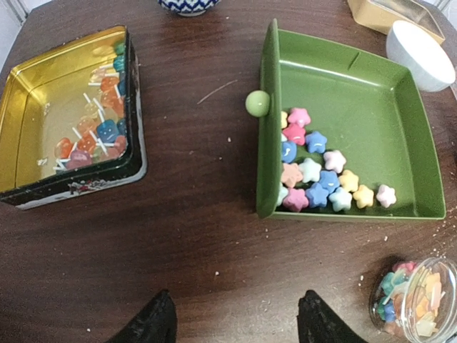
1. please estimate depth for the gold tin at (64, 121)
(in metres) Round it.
0.22 m
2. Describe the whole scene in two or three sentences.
Several containers sit on a dark brown wooden surface, including an open tin of lollipops, a green drawer-like tray of star-shaped pieces and a clear round container of colourful pieces. Parts of a white bowl, a blue-and-white patterned item and a gold-coloured container show near the top edge. Two dark gripper fingers reach in from the bottom.
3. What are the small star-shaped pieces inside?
The green drawer-like tray
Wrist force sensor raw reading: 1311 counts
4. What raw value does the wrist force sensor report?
The wrist force sensor reports 1311 counts.
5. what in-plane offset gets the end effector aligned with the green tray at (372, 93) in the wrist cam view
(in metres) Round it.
right by 0.18 m; up by 0.08 m
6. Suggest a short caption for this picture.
Colourful sweets and stars on a dark table
